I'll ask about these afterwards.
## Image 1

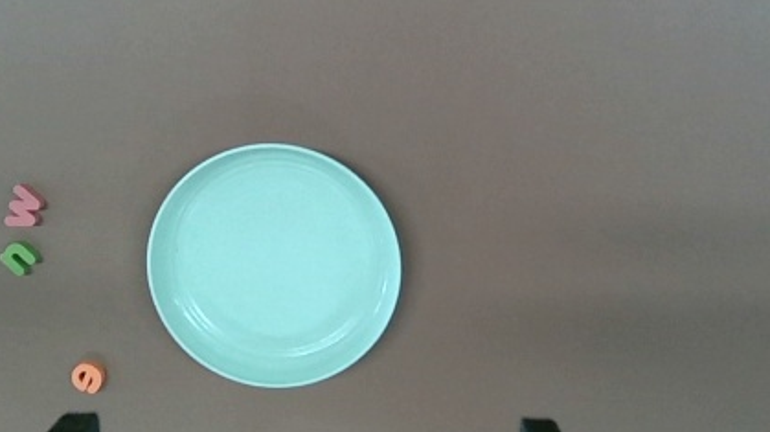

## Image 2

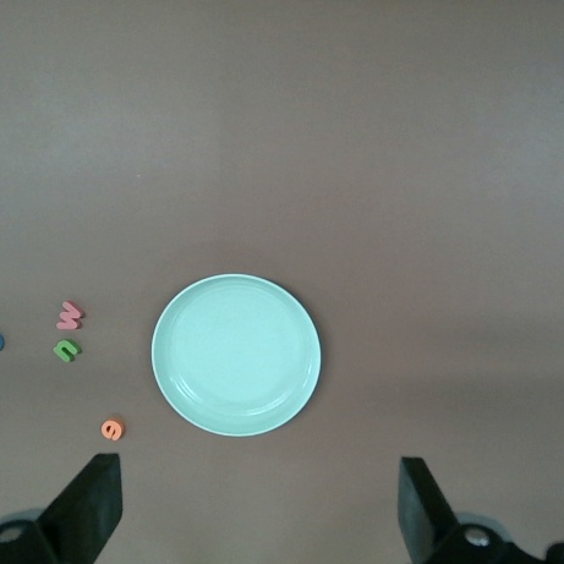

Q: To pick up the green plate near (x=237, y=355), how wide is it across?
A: 7.8 inches
